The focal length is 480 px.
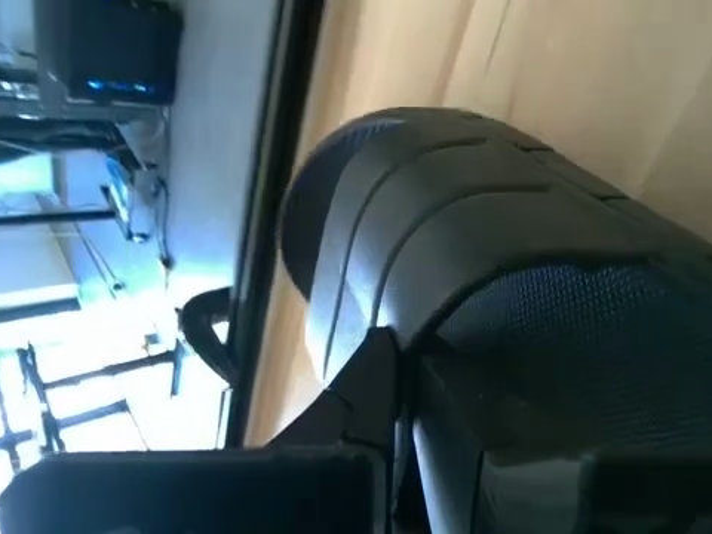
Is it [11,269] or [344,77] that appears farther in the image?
[11,269]

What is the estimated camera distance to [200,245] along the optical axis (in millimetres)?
2622

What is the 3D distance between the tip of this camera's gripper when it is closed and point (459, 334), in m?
0.018

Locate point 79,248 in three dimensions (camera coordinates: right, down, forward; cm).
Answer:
(-227.5, -15.2, 397.9)

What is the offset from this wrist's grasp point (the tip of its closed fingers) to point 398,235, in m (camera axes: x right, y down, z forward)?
(-0.002, -0.028, 0.005)

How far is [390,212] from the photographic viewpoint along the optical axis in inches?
4.83

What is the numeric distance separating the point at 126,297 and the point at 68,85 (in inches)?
70.84

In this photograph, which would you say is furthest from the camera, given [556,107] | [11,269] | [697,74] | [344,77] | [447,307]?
[11,269]

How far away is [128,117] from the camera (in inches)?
111.07

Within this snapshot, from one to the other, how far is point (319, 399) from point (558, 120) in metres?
0.142

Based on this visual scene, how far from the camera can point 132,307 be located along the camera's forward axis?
366.8 centimetres

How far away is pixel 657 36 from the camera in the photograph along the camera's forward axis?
0.463 ft

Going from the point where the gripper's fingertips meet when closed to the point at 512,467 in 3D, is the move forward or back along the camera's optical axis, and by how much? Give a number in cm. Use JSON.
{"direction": "back", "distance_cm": 5.8}

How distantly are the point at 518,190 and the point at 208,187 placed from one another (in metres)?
2.475

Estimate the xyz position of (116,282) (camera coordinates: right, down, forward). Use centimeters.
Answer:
(-189.5, 12.4, 382.7)

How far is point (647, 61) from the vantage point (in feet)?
0.472

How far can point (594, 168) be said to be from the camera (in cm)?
16.0

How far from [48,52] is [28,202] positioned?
5.020ft

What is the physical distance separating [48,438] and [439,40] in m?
2.586

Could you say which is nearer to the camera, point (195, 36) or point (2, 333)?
point (195, 36)

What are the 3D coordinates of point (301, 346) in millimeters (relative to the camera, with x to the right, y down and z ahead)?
(-35, 52, 314)

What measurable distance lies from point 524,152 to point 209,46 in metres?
2.400

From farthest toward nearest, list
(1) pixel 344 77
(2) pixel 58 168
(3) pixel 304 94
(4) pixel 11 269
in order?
(4) pixel 11 269 → (2) pixel 58 168 → (3) pixel 304 94 → (1) pixel 344 77

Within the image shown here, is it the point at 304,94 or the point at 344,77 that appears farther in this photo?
the point at 304,94

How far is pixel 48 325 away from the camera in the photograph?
3.878 meters

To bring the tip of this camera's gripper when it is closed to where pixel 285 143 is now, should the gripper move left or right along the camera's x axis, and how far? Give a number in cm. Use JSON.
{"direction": "left", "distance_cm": 5.4}

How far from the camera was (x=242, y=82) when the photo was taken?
2031 millimetres
